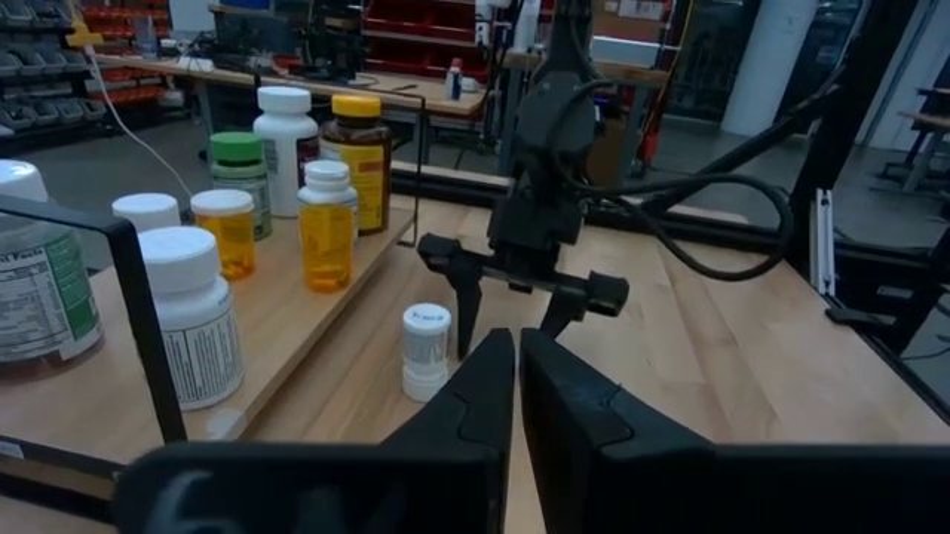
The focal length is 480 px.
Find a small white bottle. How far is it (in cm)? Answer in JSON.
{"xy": [189, 287], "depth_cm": 24.5}
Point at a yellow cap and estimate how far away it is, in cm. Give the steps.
Location: (351, 106)
Edges: (332, 105), (380, 108)
Span in pixels = sqrt((380 - 332)**2 + (108 - 105)**2) = 48 px
Physical span ~ 4.5 cm
Depth = focal length * physical span / span in pixels = 480 * 4.5 / 48 = 45.0 cm
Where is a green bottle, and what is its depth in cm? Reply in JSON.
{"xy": [239, 169], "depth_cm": 43.4}
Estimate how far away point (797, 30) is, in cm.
419.2
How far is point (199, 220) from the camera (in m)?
0.37
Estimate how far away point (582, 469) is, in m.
0.07
